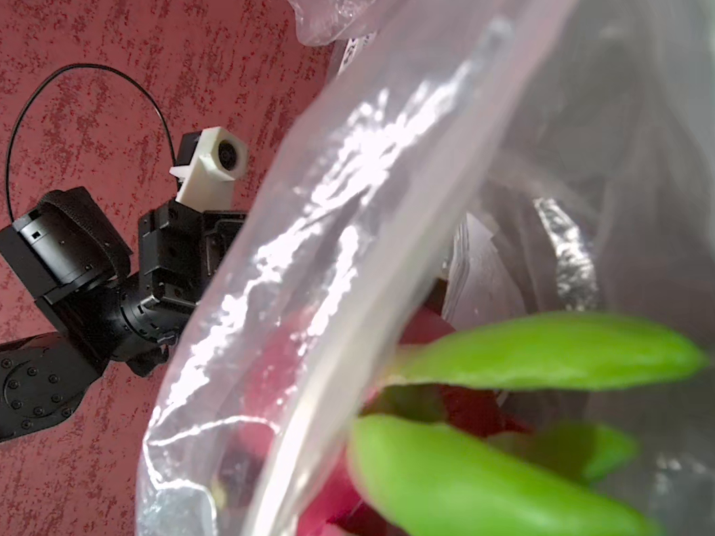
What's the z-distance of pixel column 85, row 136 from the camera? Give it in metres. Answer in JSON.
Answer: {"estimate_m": 0.640}
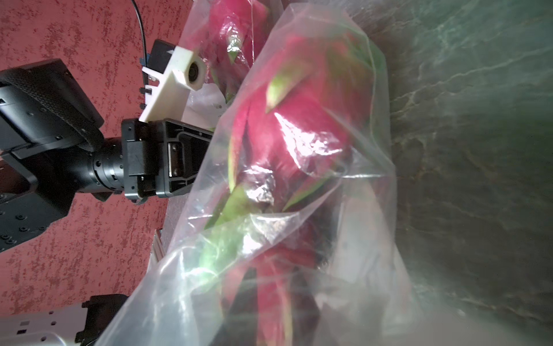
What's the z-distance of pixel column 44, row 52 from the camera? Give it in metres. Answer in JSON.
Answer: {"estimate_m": 0.450}
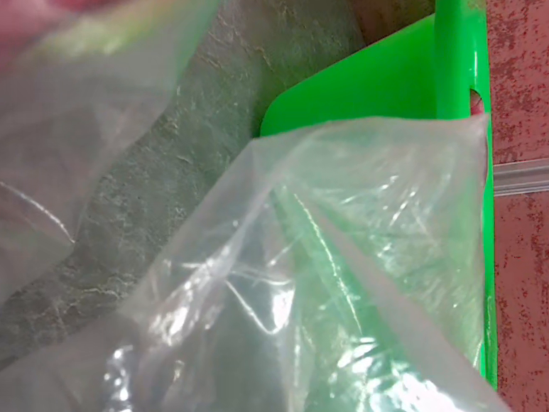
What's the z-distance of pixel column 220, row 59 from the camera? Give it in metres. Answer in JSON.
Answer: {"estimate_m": 0.241}
